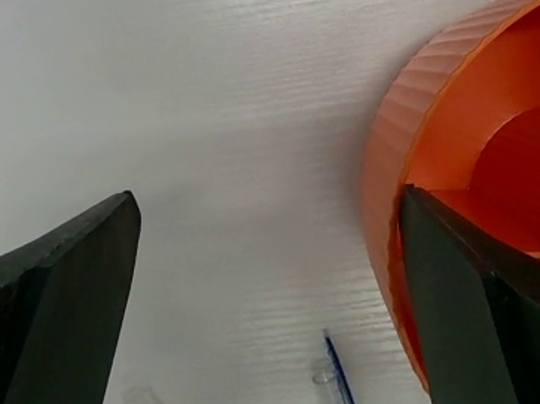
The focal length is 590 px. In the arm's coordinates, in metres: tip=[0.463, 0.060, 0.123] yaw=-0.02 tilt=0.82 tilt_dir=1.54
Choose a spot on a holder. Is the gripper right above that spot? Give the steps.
Holder: pixel (539, 147)
Spot straight below the gripper: (274, 161)
Error right in the image: about 0.084 m
Error up in the image: about 0.010 m
Image right, in the arm's axes = (cos(yaw), sin(yaw)) = (cos(-0.02), sin(-0.02)) = (1.000, -0.020)
Image up, in the arm's axes = (-sin(yaw), cos(yaw)) = (0.020, 1.000)
Move = error right * image right + error up * image up = 0.084 * (1.000, -0.020) + 0.010 * (0.020, 1.000) = (0.084, 0.008) m
Target = tip + move = (0.463, 0.060) + (0.084, 0.008) = (0.547, 0.068) m
Length of the move = sqrt(0.084^2 + 0.008^2) = 0.084 m
Lined up (within 0.02 m)? 0.084 >= 0.02, so no
